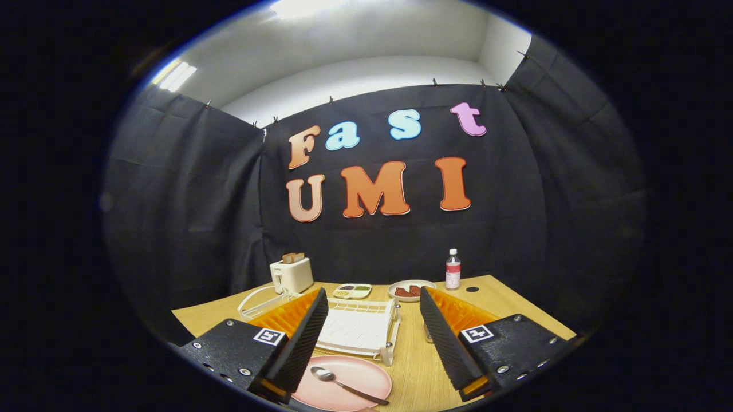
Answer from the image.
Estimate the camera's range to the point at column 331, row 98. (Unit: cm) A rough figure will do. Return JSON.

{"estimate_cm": 107}

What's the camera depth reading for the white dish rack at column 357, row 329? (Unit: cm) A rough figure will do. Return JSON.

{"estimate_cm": 40}

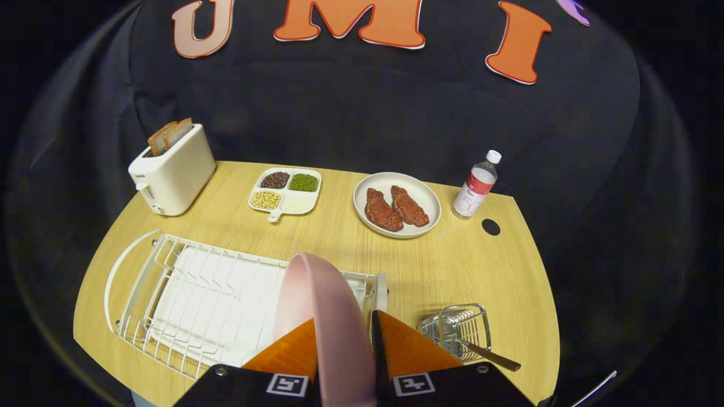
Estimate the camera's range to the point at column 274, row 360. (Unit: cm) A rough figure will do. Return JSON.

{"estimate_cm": 7}

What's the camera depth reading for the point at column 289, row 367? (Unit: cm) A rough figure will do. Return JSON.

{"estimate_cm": 7}

